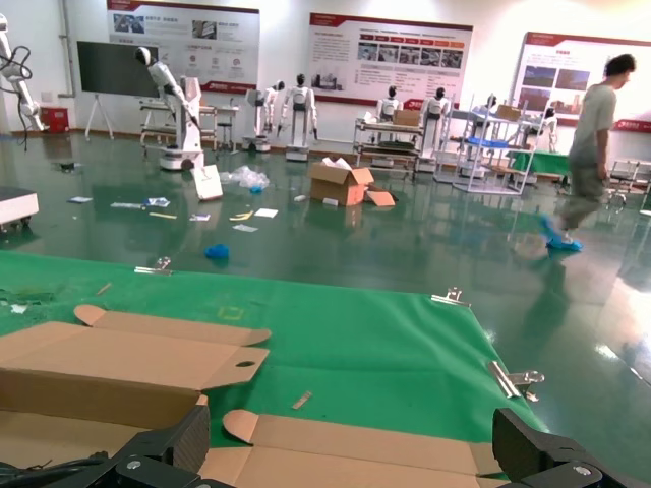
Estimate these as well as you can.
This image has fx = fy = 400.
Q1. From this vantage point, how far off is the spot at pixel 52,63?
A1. Roughly 6.124 metres.

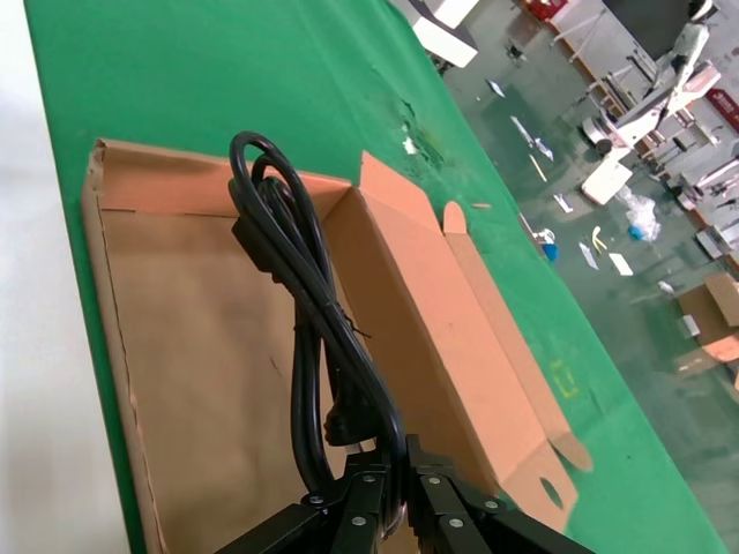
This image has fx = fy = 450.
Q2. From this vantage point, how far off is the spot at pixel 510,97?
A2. Roughly 3.895 metres.

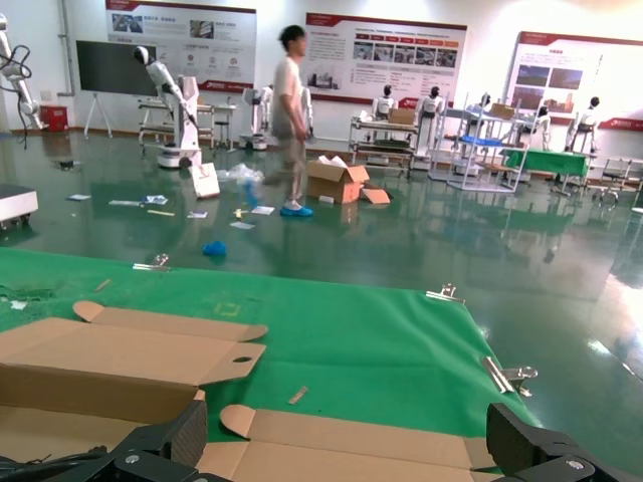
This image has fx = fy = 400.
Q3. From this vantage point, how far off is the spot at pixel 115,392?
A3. Roughly 0.421 metres.

